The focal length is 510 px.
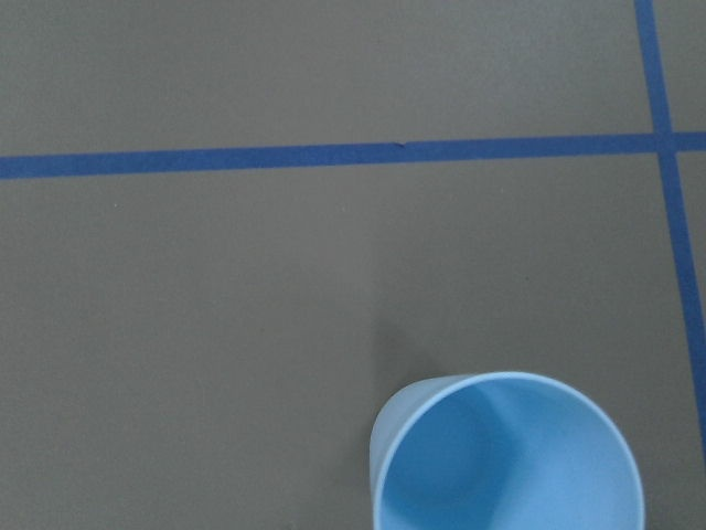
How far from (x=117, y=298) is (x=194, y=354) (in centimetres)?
4.2

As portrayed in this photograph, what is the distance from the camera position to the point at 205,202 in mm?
233

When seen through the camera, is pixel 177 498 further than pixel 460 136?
No

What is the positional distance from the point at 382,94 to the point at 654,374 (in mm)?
187

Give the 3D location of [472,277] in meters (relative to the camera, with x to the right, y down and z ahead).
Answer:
(0.056, 0.005, 0.240)

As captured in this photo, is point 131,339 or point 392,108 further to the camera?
point 392,108

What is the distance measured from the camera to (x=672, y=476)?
0.782ft

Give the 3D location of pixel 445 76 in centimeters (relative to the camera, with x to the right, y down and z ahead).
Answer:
(4.5, -9.3, 25.0)

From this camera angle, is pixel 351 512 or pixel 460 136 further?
pixel 460 136

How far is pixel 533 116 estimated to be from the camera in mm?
252

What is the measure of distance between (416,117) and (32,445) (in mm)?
224

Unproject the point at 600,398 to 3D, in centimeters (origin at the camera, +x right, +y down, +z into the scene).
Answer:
(11.6, 6.1, 24.0)

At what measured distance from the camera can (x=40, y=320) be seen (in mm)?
220

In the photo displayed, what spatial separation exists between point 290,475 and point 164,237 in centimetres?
11.8

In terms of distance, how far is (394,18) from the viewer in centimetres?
25.1

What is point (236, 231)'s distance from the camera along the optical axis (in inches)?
9.15

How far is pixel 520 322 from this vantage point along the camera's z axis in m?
0.240

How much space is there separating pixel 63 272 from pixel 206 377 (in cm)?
7.8

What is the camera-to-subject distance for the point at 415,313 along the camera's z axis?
236 mm

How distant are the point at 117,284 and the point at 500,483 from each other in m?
0.187

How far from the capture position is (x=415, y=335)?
0.235 meters
